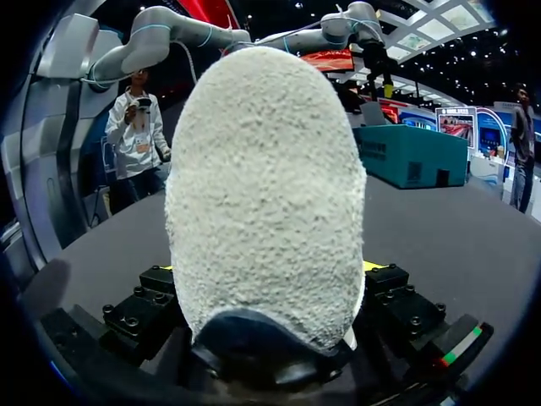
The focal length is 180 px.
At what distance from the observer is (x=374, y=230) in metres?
0.187

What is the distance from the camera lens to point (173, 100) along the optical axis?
2.371m

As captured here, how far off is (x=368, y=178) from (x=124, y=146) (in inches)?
52.63

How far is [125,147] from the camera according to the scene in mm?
853

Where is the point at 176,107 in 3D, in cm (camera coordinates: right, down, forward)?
(-160.9, -142.0, 237.2)

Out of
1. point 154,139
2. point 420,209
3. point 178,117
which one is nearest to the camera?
point 420,209

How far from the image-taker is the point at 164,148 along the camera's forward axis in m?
1.176

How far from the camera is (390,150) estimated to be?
1.170ft

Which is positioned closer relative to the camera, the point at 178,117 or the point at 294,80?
the point at 294,80

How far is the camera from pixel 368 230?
0.190 m

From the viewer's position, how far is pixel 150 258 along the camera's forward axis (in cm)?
15.1

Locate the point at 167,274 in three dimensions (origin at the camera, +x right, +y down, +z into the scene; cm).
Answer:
(-5.3, 3.9, 7.1)

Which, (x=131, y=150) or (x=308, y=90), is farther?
(x=131, y=150)

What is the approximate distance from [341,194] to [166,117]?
128.75 inches

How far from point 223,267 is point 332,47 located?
753 mm

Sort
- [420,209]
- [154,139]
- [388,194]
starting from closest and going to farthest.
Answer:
[420,209] < [388,194] < [154,139]

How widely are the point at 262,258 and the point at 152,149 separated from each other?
1.403m

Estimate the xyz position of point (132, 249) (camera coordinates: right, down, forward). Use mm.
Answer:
(-175, 68, 161)

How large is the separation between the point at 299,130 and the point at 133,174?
1304mm

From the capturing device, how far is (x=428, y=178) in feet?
1.012

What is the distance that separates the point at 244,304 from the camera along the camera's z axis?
0.137ft

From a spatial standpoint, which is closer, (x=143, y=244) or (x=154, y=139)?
(x=143, y=244)
